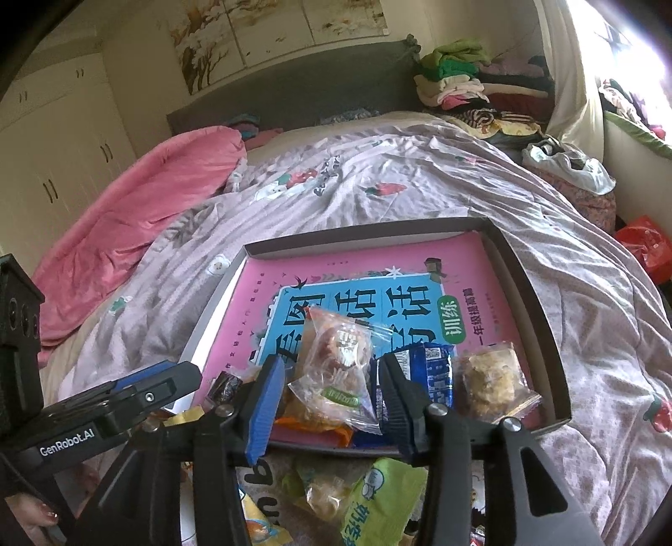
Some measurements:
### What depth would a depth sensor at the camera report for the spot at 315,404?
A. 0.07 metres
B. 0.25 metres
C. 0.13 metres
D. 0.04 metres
C. 0.13 metres

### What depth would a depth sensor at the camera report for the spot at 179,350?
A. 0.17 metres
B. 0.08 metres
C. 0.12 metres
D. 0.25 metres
D. 0.25 metres

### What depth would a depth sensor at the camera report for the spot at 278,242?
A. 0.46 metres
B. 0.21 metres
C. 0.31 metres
C. 0.31 metres

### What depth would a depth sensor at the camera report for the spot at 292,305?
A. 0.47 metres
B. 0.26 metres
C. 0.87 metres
B. 0.26 metres

